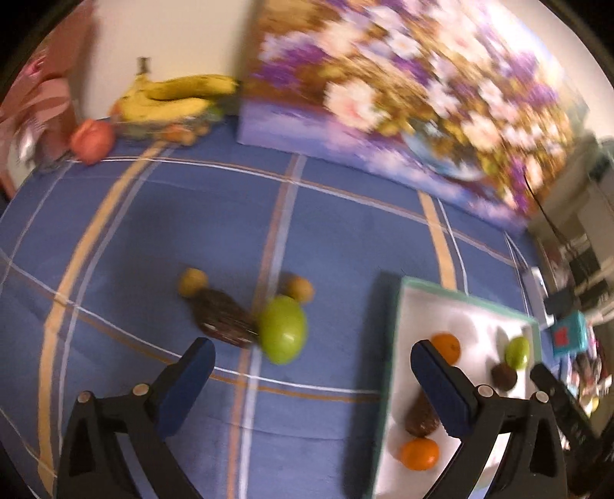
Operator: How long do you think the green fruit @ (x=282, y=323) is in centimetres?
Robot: 5.2 centimeters
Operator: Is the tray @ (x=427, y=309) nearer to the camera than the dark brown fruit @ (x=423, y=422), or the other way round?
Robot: the dark brown fruit
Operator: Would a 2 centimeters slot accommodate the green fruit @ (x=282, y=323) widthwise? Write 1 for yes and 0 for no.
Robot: 0
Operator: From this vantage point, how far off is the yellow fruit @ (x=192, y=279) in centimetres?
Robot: 17.8 centimeters
